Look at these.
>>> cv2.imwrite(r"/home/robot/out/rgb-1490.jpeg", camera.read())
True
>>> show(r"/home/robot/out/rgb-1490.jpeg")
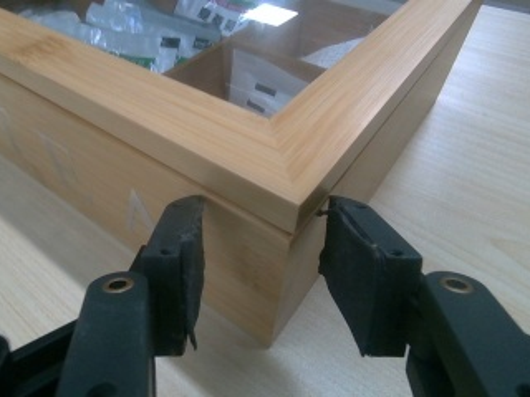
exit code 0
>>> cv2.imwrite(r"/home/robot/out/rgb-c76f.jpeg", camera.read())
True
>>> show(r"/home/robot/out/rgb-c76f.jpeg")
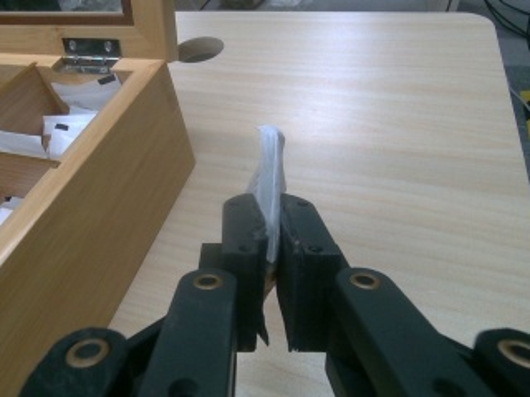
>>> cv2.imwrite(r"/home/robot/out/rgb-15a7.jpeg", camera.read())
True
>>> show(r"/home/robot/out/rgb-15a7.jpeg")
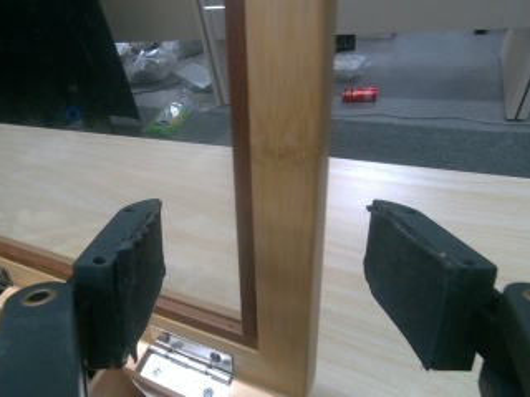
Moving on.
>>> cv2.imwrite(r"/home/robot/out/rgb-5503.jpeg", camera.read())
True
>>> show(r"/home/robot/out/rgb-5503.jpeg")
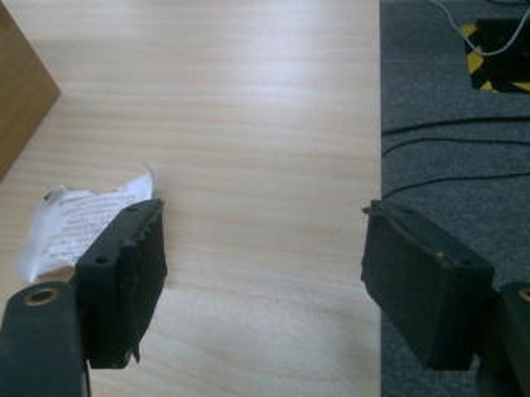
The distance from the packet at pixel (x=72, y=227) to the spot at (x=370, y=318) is 12.4 cm.
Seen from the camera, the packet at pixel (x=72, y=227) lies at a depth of 14.5 cm.
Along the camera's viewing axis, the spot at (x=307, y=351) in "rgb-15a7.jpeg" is 12.0 cm out.
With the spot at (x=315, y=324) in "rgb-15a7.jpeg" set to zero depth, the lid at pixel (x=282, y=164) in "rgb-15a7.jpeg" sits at -2.7 cm.
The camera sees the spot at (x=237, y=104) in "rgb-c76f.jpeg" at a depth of 27.9 cm.
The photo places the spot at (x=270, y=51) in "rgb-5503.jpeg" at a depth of 22.7 cm.
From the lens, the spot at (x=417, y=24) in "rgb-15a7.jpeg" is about 128.3 cm away.
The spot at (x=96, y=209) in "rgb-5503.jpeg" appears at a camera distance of 14.7 cm.
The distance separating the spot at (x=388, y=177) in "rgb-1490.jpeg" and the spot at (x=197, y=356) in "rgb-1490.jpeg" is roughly 14.7 cm.
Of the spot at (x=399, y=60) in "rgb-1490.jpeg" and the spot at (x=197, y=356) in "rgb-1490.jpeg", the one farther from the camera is the spot at (x=197, y=356) in "rgb-1490.jpeg".
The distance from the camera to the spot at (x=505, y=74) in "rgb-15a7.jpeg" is 149.4 cm.
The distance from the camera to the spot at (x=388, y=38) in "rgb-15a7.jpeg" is 198.8 cm.
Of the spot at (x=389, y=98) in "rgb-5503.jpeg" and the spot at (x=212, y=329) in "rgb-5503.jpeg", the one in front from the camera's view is the spot at (x=212, y=329) in "rgb-5503.jpeg".
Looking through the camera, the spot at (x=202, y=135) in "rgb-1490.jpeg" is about 8.3 cm away.
